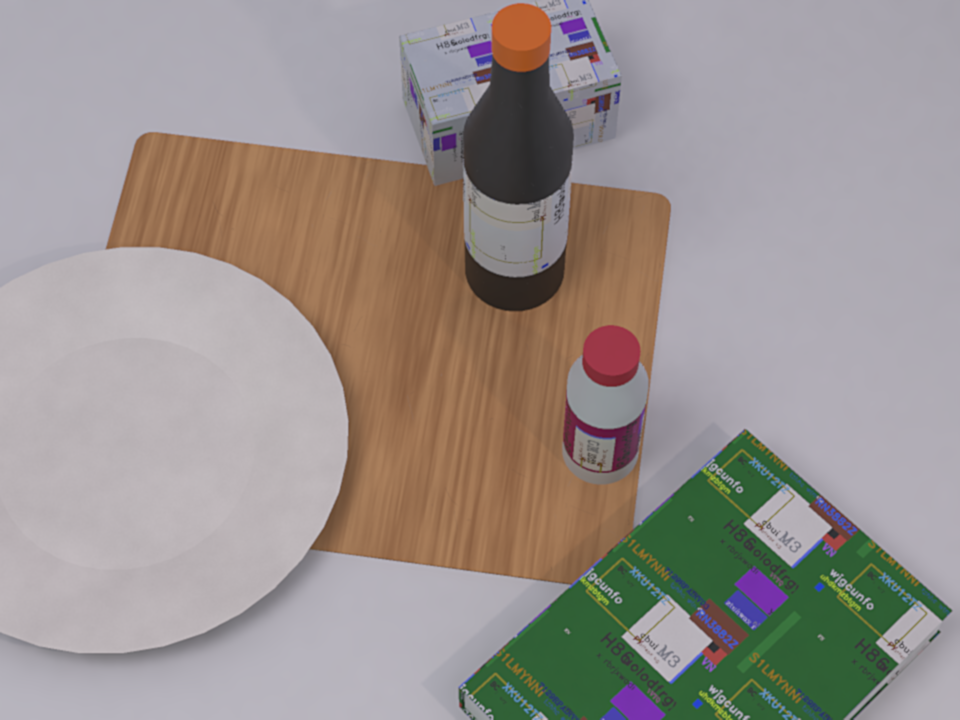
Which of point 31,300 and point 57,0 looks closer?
point 31,300

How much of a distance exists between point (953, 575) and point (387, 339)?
0.35 metres

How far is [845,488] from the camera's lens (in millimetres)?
1140

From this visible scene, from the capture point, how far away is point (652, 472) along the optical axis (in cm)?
114.5

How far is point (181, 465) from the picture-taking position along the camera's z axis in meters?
1.14

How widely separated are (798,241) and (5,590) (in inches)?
19.99

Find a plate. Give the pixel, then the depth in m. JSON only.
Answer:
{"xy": [156, 447], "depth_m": 1.146}

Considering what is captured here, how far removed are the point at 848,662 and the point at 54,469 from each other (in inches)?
17.81

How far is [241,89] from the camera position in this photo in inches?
50.20

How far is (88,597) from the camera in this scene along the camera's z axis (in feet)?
3.59

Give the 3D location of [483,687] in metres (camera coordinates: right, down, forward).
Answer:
(0.002, 0.171, 1.049)

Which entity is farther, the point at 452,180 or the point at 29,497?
the point at 452,180

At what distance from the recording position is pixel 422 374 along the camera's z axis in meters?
1.17

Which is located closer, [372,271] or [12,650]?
[12,650]

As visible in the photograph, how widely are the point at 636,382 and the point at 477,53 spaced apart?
0.26 metres

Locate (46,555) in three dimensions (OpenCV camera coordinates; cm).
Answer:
(-24.0, 10.8, 111.3)

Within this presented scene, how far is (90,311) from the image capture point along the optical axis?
118.3 centimetres

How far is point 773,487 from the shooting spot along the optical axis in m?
1.10
